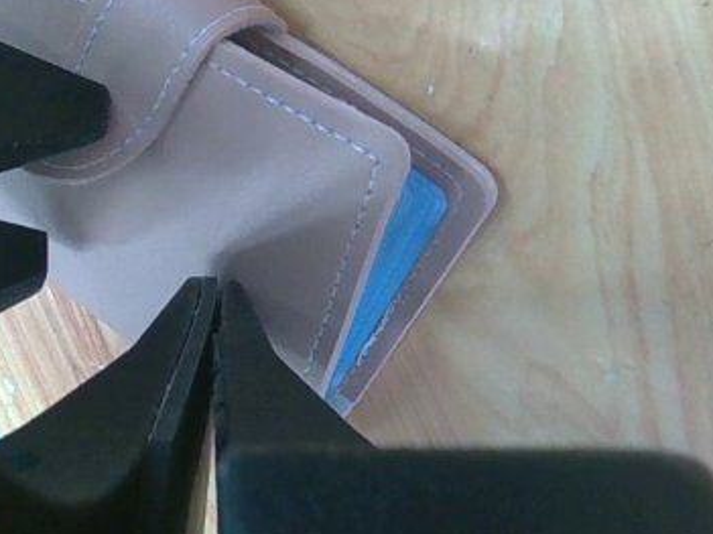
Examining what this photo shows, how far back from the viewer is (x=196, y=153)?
0.451 feet

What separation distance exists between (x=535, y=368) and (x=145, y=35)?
83 mm

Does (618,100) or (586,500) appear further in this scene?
(618,100)

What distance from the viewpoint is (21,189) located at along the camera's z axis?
0.519 ft

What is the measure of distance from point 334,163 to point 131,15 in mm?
40

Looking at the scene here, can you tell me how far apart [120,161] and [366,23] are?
45mm

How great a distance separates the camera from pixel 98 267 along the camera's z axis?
16.1cm

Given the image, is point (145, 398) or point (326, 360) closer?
point (145, 398)

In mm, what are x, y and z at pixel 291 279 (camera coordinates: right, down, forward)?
(-11, 2, 138)

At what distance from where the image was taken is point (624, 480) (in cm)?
3.5

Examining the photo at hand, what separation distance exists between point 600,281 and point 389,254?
0.032 meters

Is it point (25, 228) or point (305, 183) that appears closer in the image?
point (305, 183)

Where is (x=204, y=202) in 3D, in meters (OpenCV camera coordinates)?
(-0.025, -0.011, 0.141)

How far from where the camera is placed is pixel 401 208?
0.461 feet

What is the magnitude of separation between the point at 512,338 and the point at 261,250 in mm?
44

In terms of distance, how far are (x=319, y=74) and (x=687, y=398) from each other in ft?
0.245

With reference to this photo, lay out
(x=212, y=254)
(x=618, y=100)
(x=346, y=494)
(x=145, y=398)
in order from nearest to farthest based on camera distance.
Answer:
(x=346, y=494) < (x=145, y=398) < (x=618, y=100) < (x=212, y=254)

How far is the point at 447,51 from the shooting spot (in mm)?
131

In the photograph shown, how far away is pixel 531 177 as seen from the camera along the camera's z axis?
0.134m

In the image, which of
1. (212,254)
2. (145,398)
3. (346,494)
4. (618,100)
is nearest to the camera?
(346,494)

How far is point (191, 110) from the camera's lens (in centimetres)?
13.4

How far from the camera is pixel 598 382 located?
0.478ft

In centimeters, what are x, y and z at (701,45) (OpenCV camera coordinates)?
(4.4, -2.8, 11.5)
